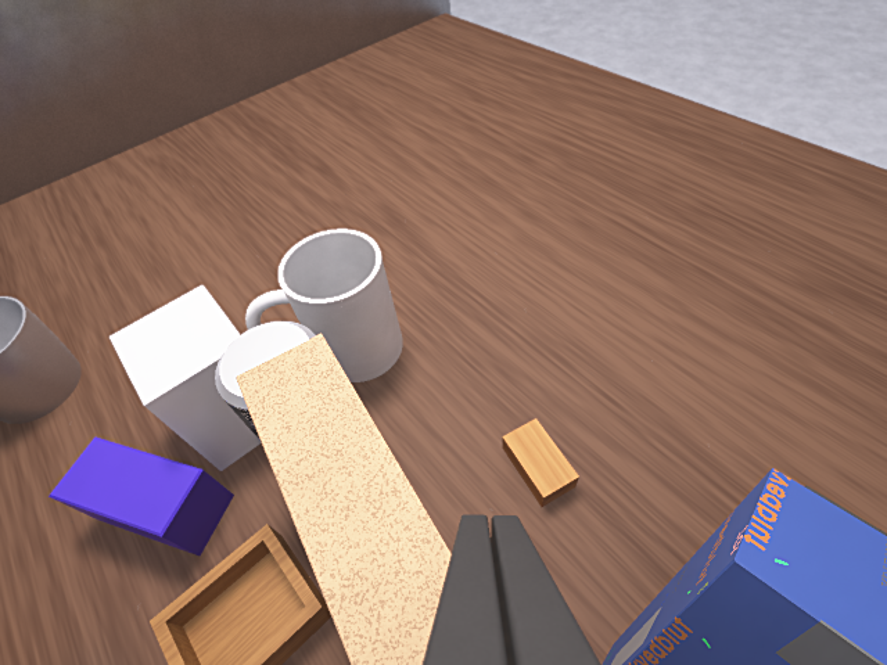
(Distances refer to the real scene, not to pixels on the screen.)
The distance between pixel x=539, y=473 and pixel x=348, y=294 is 17 centimeters.
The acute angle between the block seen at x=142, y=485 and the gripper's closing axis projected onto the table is 16 degrees.
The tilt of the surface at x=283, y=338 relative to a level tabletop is 0 degrees.
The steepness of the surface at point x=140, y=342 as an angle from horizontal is 0 degrees.
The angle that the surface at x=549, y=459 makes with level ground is 0 degrees.
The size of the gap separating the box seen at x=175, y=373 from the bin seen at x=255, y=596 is 7 centimeters.
